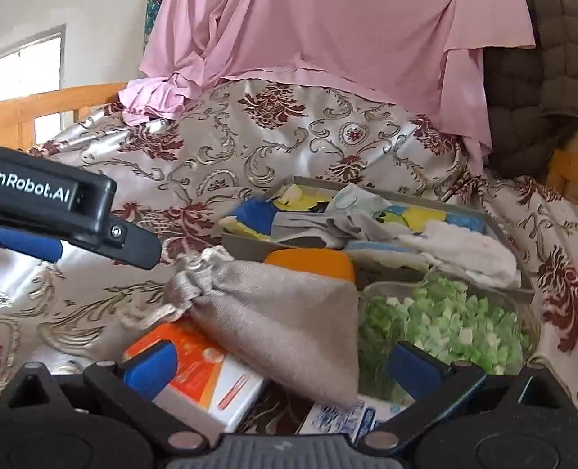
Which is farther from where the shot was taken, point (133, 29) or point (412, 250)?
point (133, 29)

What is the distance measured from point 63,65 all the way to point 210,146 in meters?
1.244

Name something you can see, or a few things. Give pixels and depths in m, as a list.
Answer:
- grey tray (235, 238): 0.366 m
- grey drawstring pouch (280, 315): 0.222 m
- pink sheet (325, 18): 0.914 m
- printed packet (339, 416): 0.181 m
- orange-and-white box (195, 369): 0.180 m
- floral bedspread (235, 144): 0.620 m

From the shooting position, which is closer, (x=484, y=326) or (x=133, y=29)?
(x=484, y=326)

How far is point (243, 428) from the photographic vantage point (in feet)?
0.614

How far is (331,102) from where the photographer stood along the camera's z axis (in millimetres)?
731

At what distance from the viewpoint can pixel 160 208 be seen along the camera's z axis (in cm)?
45.6

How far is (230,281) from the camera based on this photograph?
21.3cm

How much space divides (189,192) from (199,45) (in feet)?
2.544

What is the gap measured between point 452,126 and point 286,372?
74.4 cm

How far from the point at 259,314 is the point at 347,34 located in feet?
3.363

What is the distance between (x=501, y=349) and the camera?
208mm

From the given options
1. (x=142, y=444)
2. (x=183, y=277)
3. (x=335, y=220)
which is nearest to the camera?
(x=142, y=444)

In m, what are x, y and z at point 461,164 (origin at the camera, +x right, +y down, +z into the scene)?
(0.373, -0.159, 0.648)

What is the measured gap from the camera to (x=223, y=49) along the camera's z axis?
0.953 meters

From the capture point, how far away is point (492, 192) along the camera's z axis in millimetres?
610

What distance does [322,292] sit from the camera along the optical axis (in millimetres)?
249

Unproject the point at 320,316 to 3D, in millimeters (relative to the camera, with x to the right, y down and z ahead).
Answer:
(23, 60, 239)
